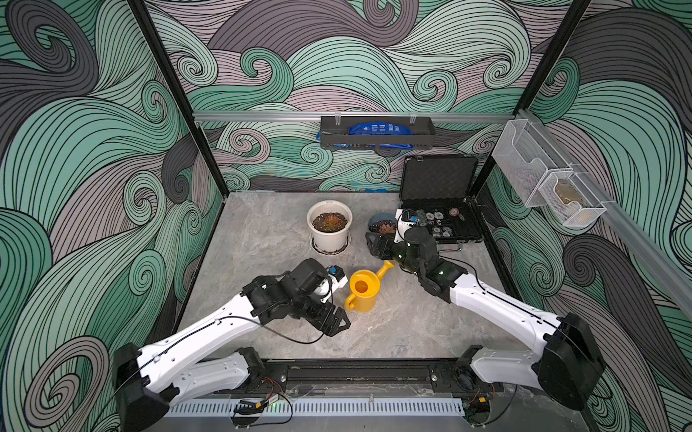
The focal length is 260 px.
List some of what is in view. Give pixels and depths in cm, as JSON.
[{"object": "red-green succulent in white pot", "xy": [327, 222], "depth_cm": 97.9}]
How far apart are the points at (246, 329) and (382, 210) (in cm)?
81.2
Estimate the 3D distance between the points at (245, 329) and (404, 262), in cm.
39.5
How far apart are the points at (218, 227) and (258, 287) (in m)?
0.708
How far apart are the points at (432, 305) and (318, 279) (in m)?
0.523
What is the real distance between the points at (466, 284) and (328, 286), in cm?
28.8
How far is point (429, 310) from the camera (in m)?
0.881
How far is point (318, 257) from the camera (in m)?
1.010
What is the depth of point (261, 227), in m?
1.103
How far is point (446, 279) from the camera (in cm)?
57.1
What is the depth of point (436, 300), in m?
0.905
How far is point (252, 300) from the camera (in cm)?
48.5
